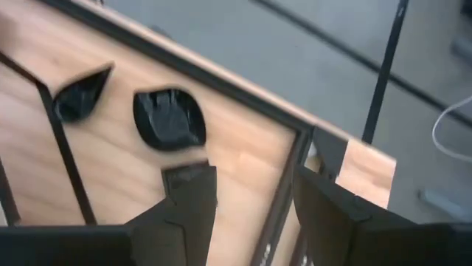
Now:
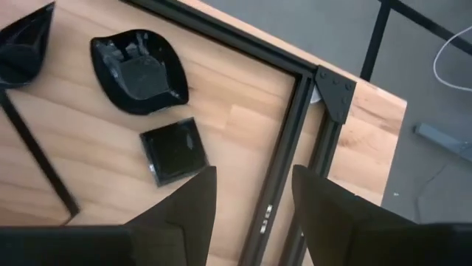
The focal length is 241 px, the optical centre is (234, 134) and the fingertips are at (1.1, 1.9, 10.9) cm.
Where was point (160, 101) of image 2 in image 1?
[181, 143]
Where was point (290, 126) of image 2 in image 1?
[290, 174]
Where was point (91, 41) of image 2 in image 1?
[135, 93]
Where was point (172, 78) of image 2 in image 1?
[194, 126]
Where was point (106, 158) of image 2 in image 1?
[130, 186]
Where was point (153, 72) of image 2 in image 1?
[179, 120]
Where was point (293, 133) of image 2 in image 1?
[292, 180]
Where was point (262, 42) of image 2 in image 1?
[270, 101]
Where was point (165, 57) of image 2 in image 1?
[190, 109]
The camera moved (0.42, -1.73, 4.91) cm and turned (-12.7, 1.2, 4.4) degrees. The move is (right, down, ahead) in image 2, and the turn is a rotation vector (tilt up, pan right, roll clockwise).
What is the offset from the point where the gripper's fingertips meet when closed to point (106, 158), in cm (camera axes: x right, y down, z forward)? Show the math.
Match in image 1: (130, 186)
Lens distortion: small
Corrected for the turn = (130, 186) rotated by (12.7, -1.2, -4.4) degrees = (129, 140)
Shift in x = 129 - 106 = 23 px
Pixels from centre = 129 - 234 = -105 px
Depth = (focal length · move right - pixels from centre · move ahead) / shift = (241 · 0.42 - (-105) · 4.91) / 23 = (101.22 - (-515.55)) / 23 = 616.77 / 23 = 26.8 cm
Right of the camera = (x - centre x) · depth / focal length = (106 - 234) · 26.8 / 241 = -14.2 cm
Down from the camera = (y - centre y) · depth / focal length = (158 - 134) · 26.8 / 241 = 2.7 cm
Offset = (right, down, depth) - fingertips = (-14.2, 2.7, 26.8) - (1.1, 1.9, 10.9) = (-15.3, 0.8, 15.9) cm
Between the fingers? no
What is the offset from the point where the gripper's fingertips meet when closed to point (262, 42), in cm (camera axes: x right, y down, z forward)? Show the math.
Match in image 1: (270, 101)
Lens distortion: small
Corrected for the turn = (270, 101) rotated by (12.7, -1.2, -4.4) degrees = (262, 41)
Shift in y = 41 - 42 = -1 px, too small to triangulate
Depth ≈ 30.0 cm
Right of the camera ≈ 3.6 cm
Down from the camera ≈ -11.6 cm
Offset = (right, down, depth) - fingertips = (3.6, -11.6, 30.0) - (1.1, 1.9, 10.9) = (2.5, -13.5, 19.1) cm
Between the fingers? no
